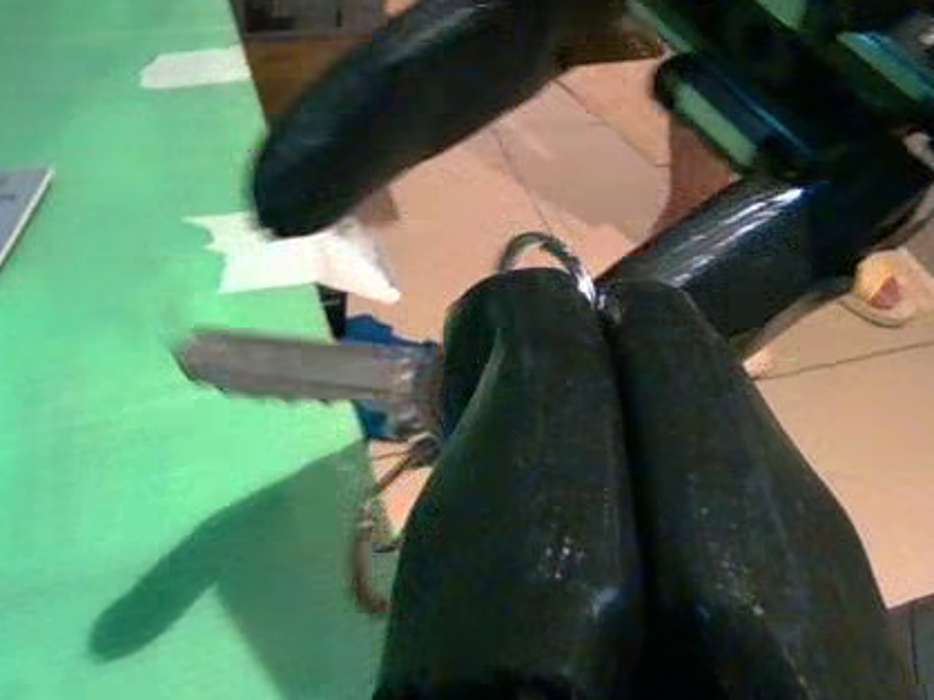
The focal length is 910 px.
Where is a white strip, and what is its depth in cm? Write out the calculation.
Pixel: (195, 65)
Edges: (140, 74), (246, 62)
Span in pixels = √((246 - 140)² + (74 - 62)²) = 107 px
True span ≈ 5.4 cm
Depth = focal length · true span / span in pixels = 910 · 5.4 / 107 = 45.9 cm
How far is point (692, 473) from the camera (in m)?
0.065
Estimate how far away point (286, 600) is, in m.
0.239
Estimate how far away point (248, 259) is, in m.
0.339
